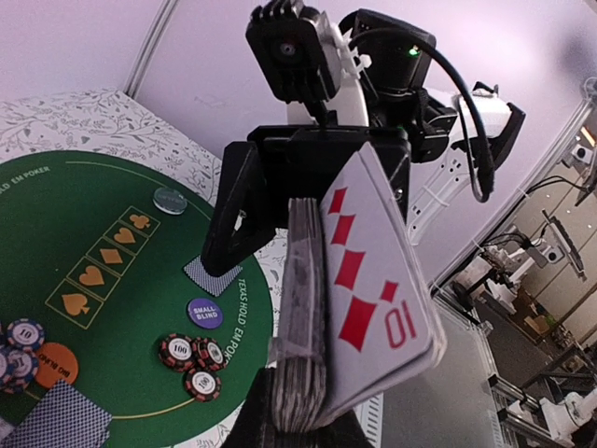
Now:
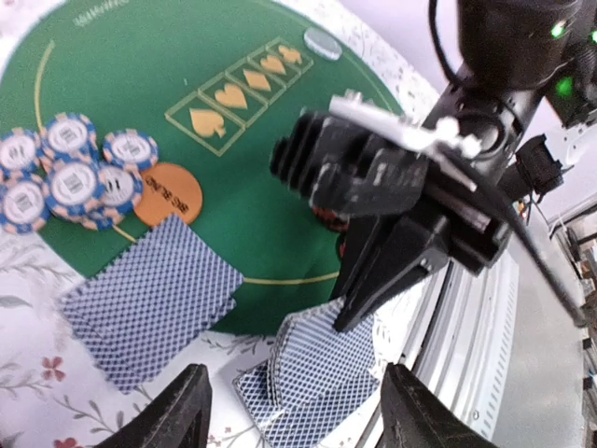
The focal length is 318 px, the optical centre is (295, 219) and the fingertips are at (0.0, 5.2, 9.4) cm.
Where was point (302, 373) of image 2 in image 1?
out of view
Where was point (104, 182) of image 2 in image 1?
[12, 362]
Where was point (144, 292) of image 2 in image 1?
[50, 432]
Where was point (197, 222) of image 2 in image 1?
[77, 382]
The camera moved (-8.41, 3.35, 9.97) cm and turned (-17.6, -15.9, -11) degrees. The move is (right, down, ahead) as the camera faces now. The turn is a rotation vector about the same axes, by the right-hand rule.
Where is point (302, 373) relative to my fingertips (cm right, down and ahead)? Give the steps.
In image 1: out of view, so can't triangulate
Depth by eye: about 16.6 cm
Right of the camera: about 0.4 cm
Down from the camera: about 8.7 cm
Offset = (right, down, depth) - fingertips = (0.4, 8.7, 16.6) - (0.0, 5.2, 9.4) = (0.4, 3.5, 7.2) cm
Between the fingers? no
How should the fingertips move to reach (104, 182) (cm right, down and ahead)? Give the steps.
In image 1: (12, 362)
Lens distortion: too large to triangulate
Depth by eye: about 16.1 cm
Right of the camera: about -11.1 cm
Down from the camera: about -2.2 cm
Offset = (right, down, depth) - fingertips = (-11.1, -2.2, 16.1) - (0.0, 5.2, 9.4) = (-11.1, -7.4, 6.7) cm
Between the fingers? no
